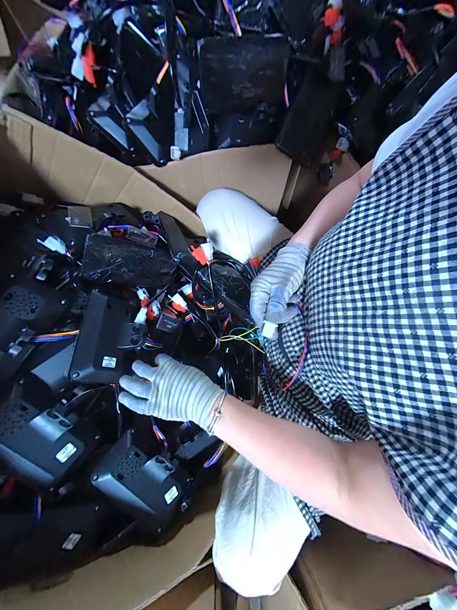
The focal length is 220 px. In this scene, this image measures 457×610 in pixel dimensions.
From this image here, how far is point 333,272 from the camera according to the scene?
246mm

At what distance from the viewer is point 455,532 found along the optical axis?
135mm

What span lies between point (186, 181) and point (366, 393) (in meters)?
0.511

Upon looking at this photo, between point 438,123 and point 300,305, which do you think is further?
point 300,305

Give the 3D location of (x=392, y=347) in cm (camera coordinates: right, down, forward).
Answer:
(14.4, 3.7, 19.0)

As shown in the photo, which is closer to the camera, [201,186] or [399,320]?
[399,320]

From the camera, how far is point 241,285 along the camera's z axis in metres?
0.450

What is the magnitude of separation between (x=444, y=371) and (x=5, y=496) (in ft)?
1.832

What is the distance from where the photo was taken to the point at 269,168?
0.502 meters

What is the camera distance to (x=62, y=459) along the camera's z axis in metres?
0.317

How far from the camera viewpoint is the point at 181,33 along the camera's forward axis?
0.375 meters

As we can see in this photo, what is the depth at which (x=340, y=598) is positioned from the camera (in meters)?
0.297

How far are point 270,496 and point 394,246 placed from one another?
0.400 metres

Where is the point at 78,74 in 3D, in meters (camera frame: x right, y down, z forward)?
(-0.283, -0.435, 0.407)

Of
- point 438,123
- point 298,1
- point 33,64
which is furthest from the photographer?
point 33,64

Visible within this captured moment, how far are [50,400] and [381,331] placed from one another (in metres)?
0.444

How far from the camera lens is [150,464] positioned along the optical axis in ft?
1.199

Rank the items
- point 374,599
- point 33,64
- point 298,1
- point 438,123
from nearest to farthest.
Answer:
point 438,123, point 374,599, point 298,1, point 33,64

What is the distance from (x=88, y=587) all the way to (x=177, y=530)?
136 millimetres

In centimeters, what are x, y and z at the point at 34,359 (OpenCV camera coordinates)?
(-30.0, 8.4, 33.3)

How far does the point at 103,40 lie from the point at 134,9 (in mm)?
139

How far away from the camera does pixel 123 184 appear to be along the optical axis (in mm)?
430

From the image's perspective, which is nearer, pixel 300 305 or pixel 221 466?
pixel 300 305
